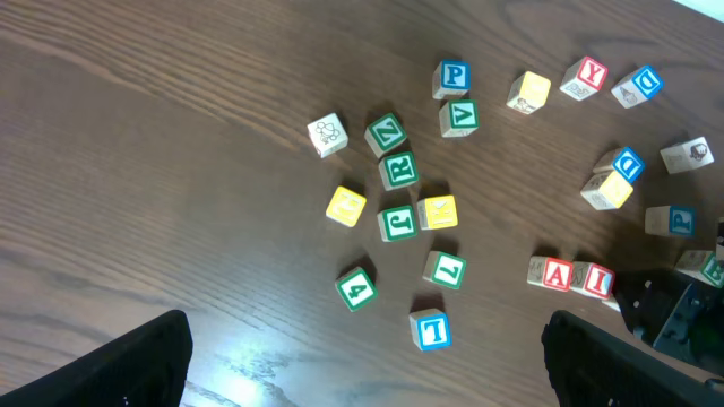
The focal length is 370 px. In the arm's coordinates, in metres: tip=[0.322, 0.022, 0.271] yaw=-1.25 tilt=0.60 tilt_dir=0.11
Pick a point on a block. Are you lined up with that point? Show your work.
Block: pixel (556, 273)
Spot straight below the gripper: (324, 271)
Offset right in the image ≈ 0.231 m
Offset up in the image ≈ -0.001 m
Image right, in the arm's axes = (cos(yaw), sin(yaw)) = (cos(-1.25), sin(-1.25)) = (0.315, -0.949)
Image up, in the arm's axes = (-sin(yaw), cos(yaw)) = (0.949, 0.315)
Move = offset right * image right + offset up * image up = 0.231 * (0.315, -0.949) + (-0.001) * (0.949, 0.315) = (0.072, -0.220) m
Goal = tip + move = (0.322, 0.022) + (0.072, -0.220) = (0.394, -0.198) m
Distance to move = sqrt(0.072^2 + (-0.220)^2) = 0.231 m
Lined up (within 0.02 m)? 0.231 >= 0.02, so no
